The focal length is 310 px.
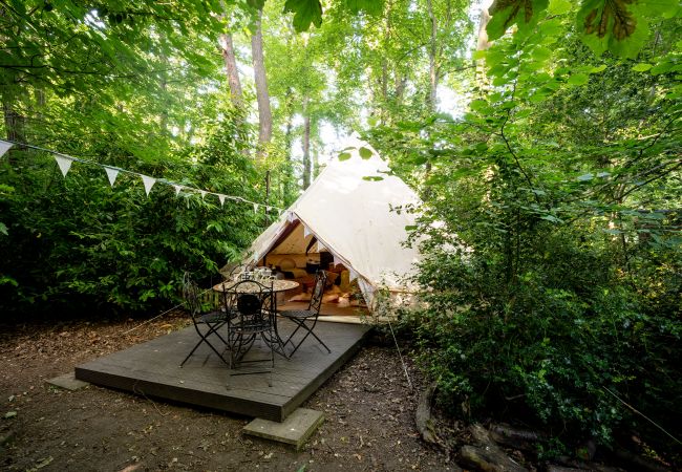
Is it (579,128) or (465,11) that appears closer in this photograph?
(579,128)

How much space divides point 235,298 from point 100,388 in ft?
5.08

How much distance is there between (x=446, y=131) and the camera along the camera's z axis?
2.23 metres

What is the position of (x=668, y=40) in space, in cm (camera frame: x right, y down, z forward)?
(326, -194, 307)

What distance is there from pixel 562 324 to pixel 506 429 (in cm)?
95

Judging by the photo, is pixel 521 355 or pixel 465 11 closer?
pixel 521 355

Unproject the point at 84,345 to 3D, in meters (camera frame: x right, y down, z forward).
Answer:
(-3.51, 1.50, 4.23)

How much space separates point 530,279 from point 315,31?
1244cm

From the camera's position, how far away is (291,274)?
7402 millimetres

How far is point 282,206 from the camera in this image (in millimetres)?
8891

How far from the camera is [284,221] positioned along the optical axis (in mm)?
5113

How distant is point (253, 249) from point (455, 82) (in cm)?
1025

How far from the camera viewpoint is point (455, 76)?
1180 centimetres

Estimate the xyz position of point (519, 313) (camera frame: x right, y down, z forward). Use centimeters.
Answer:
(150, 65, 259)

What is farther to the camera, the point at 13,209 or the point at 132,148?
the point at 13,209

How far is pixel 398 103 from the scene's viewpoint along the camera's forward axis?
10516mm

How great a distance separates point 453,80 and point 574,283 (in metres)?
11.4

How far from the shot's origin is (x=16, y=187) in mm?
4715

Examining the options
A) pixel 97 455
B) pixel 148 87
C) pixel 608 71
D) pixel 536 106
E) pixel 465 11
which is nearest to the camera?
pixel 97 455

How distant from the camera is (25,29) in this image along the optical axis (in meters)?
2.29

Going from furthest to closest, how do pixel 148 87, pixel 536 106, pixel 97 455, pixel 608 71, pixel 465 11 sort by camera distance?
pixel 465 11 → pixel 536 106 → pixel 608 71 → pixel 148 87 → pixel 97 455

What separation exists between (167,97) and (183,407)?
2.98m

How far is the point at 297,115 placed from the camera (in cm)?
1788
